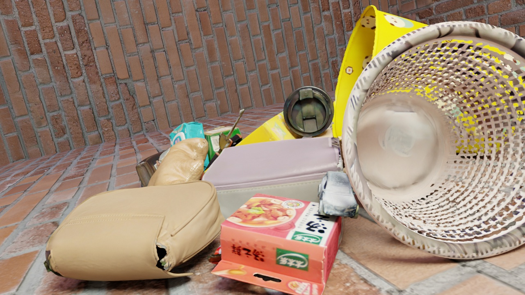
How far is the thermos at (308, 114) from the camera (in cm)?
73.1
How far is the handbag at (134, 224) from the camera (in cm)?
46.8
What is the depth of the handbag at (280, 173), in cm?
56.9
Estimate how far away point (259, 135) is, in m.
0.72
